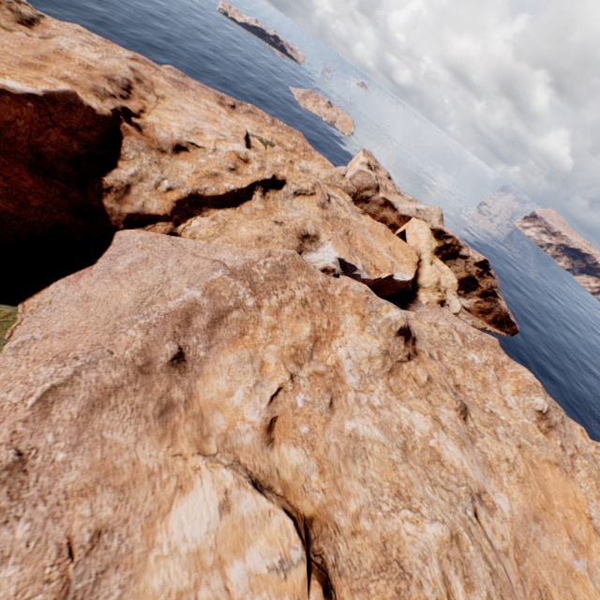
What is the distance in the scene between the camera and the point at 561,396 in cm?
6184

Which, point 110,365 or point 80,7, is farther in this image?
point 80,7

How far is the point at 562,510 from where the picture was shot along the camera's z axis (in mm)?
22250

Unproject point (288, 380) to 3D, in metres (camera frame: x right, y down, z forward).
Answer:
(-0.75, 5.14, 19.22)

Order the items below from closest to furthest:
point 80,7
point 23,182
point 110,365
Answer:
point 110,365 → point 23,182 → point 80,7

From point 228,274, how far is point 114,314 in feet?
23.5

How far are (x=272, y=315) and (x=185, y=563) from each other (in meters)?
13.5

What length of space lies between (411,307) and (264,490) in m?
37.4

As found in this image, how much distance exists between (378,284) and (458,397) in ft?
56.6

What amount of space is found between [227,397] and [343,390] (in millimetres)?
8589

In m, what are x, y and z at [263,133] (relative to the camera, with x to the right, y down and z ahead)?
(-6.32, -29.12, 52.50)

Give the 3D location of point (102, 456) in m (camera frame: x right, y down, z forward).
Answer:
(-7.51, 5.94, 11.41)

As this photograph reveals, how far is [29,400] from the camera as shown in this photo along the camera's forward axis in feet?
38.1

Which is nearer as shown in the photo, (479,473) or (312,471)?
(312,471)

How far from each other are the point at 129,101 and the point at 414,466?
1555 inches

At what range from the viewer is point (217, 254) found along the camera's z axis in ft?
73.9

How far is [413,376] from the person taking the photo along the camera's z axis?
25875 mm

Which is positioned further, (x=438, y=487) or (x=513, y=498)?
(x=513, y=498)

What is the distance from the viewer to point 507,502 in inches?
815

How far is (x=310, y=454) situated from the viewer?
54.8 feet

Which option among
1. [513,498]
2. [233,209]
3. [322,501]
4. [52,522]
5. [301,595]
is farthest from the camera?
[233,209]

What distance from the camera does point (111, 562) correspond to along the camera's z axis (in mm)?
9734

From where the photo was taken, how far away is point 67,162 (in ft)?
69.0
